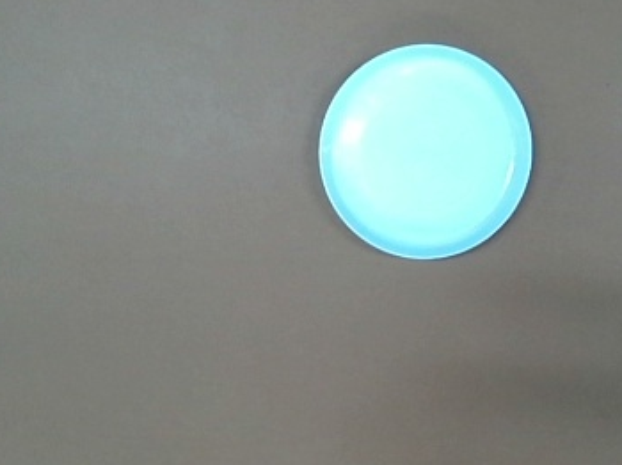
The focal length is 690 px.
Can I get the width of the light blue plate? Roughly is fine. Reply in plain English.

Approximately 7 in.

